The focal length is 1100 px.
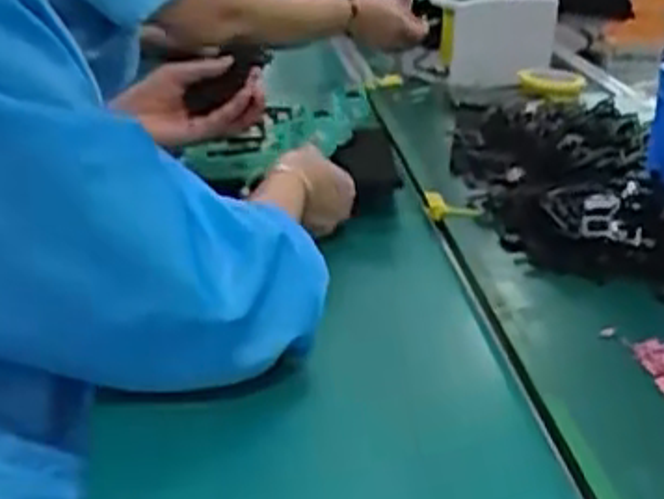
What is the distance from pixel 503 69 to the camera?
157.6cm

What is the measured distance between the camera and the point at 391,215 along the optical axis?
1.054m

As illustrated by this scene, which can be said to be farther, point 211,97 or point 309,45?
point 309,45

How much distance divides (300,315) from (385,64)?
2.871ft

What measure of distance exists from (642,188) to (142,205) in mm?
508

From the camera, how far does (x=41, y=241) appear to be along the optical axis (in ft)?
2.116

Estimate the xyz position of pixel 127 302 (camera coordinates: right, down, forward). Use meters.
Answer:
(-0.123, 0.033, 0.691)

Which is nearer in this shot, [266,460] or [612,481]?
[612,481]

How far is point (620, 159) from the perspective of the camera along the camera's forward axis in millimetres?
1140

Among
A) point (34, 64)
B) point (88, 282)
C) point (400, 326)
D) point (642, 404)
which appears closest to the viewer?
point (34, 64)

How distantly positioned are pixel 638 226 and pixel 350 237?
0.890 feet

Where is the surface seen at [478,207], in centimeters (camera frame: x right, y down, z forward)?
(14.5, -4.1, 108.1)

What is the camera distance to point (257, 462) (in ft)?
2.741

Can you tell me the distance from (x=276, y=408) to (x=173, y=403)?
73 mm

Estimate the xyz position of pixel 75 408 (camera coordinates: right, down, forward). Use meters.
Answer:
(-0.174, 0.110, 0.778)

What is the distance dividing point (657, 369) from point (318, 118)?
402 millimetres

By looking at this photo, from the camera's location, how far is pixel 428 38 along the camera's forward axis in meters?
1.488

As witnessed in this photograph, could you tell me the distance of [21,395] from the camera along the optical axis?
29.56 inches

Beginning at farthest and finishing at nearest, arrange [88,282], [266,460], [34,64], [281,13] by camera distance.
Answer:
[281,13], [266,460], [88,282], [34,64]

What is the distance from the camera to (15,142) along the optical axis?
1.969 ft

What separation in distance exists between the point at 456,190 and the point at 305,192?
0.222 meters

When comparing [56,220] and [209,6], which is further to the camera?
[209,6]

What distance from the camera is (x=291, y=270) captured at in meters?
0.749
